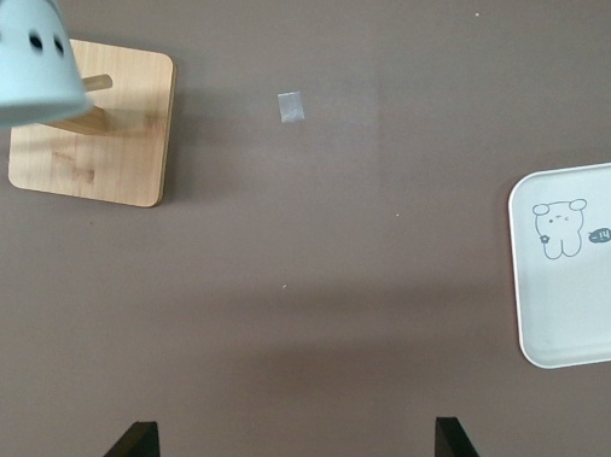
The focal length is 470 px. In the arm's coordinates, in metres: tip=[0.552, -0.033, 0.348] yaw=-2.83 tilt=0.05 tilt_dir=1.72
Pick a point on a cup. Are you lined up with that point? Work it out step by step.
Cup: at (0, 44)
Spot straight below the gripper: (323, 265)
Offset right in the picture ≈ -0.143 m
Offset up in the picture ≈ 0.155 m
Picture right, in the arm's axes = (cos(yaw), sin(yaw)) = (cos(-2.83), sin(-2.83)) = (-0.952, -0.307)
Picture up, in the arm's axes = (-sin(yaw), cos(yaw)) = (0.307, -0.952)
Move = offset right × picture right + offset up × picture up = -0.143 × (-0.952, -0.307) + 0.155 × (0.307, -0.952) = (0.184, -0.104) m
New position = tip + move = (0.552, -0.033) + (0.184, -0.104) = (0.736, -0.137) m
Length of the move = √(0.184² + (-0.104)²) = 0.211 m
Lined up (within 0.02 m)? 0.211 ≥ 0.02, so no
